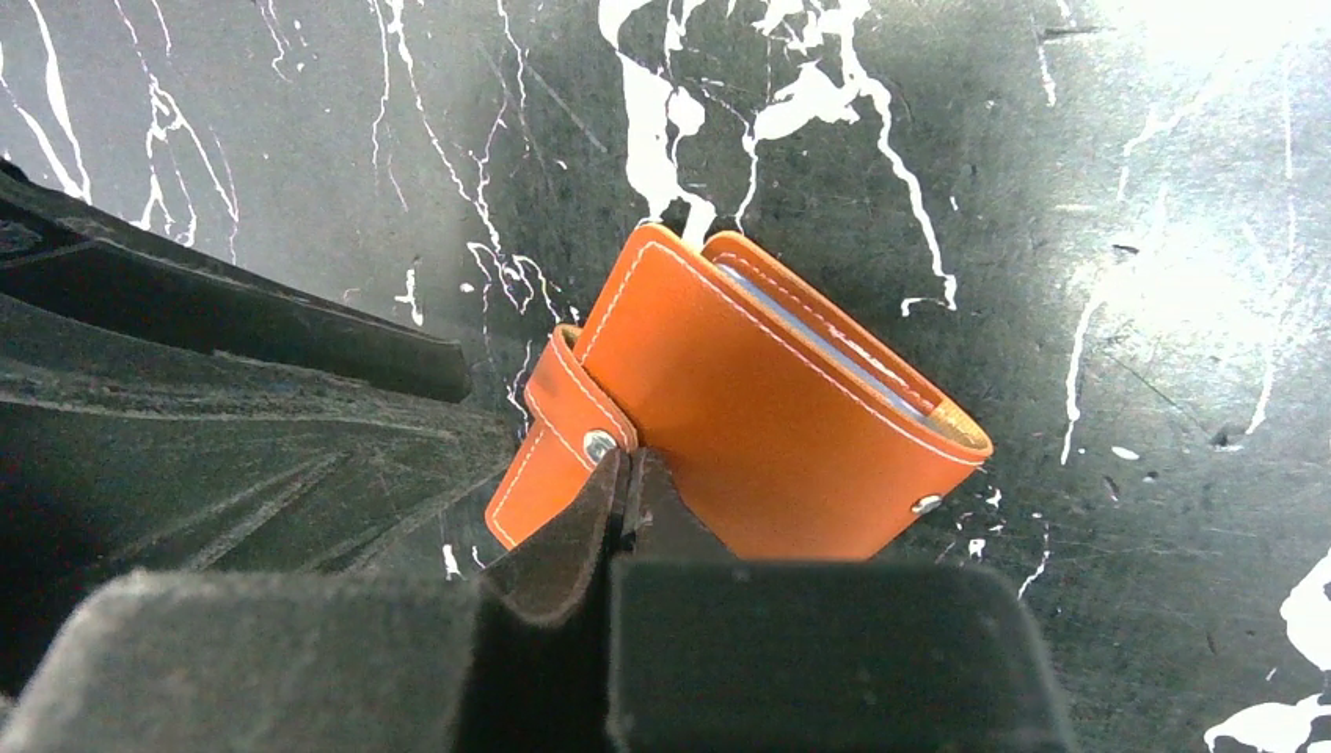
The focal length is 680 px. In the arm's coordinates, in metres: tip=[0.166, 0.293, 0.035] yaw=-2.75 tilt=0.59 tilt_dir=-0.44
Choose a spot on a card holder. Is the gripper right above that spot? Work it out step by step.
Card holder: at (718, 369)
Where the gripper would land: (670, 419)
Error right in the picture ≈ 0.017 m
Error up in the picture ≈ 0.023 m
Picture right, in the arm's axes = (cos(yaw), sin(yaw)) = (cos(-2.75), sin(-2.75)) = (-0.924, -0.382)
Picture up, in the arm's axes = (-sin(yaw), cos(yaw)) = (0.382, -0.924)
Move = error right · picture right + error up · picture up = 0.017 · (-0.924, -0.382) + 0.023 · (0.382, -0.924) = (-0.007, -0.028) m
Goal = tip + move = (0.166, 0.293) + (-0.007, -0.028) = (0.159, 0.265) m
Length of the move = √((-0.007)² + (-0.028)²) = 0.029 m
Lined up (within 0.02 m)? 0.029 ≥ 0.02, so no
